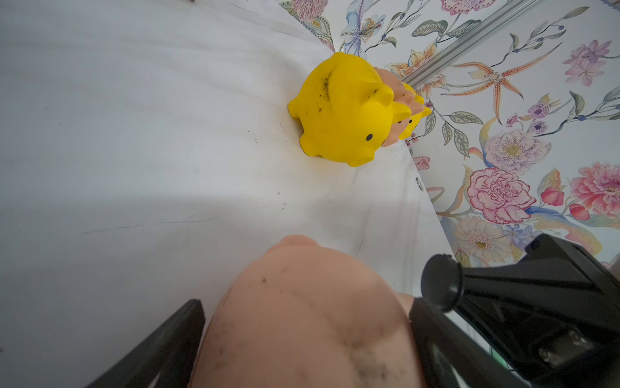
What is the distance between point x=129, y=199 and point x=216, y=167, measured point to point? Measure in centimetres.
5.8 cm
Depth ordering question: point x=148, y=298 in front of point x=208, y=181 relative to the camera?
yes
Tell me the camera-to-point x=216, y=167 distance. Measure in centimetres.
16.4 cm
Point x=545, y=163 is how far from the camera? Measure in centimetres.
55.1 cm
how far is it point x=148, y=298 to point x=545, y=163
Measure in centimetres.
82.3 cm
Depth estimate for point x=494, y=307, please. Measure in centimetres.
12.1 cm
